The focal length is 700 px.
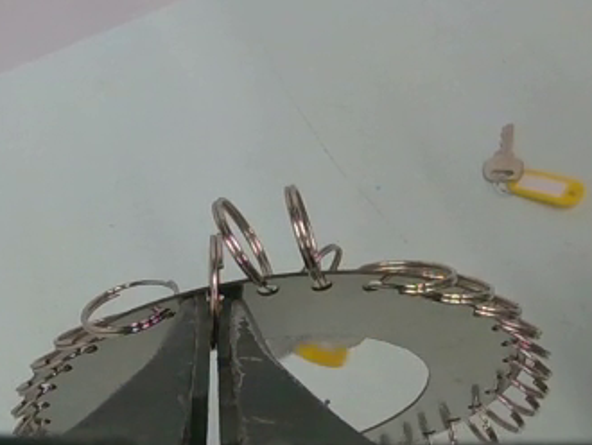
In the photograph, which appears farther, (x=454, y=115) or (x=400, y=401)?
(x=454, y=115)

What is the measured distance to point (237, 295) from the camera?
153mm

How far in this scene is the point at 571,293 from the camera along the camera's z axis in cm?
44.1

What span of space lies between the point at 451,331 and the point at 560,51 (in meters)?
0.444

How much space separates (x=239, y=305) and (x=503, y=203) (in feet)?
1.233

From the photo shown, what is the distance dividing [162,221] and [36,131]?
0.572 feet

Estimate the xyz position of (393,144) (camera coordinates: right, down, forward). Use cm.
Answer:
(7.1, -5.8, 53.2)

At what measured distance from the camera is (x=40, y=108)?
0.625m

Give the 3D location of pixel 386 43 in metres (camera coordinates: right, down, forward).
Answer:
(0.074, -0.148, 0.595)

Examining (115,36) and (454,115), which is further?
(115,36)

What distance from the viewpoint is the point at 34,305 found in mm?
499

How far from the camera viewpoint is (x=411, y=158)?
521mm

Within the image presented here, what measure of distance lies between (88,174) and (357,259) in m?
0.238

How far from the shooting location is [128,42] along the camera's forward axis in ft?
2.160

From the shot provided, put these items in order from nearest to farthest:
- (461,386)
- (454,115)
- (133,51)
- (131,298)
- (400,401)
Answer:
(461,386) < (400,401) < (131,298) < (454,115) < (133,51)

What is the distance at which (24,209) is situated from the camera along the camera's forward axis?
0.557m

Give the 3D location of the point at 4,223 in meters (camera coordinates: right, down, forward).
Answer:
(-0.238, 0.001, 0.551)

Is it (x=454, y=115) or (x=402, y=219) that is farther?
(x=454, y=115)

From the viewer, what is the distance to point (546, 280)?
1.469 feet

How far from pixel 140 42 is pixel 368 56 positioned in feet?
0.718

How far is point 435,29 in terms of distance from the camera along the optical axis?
59.6 centimetres

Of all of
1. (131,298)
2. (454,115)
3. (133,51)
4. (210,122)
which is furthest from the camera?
(133,51)
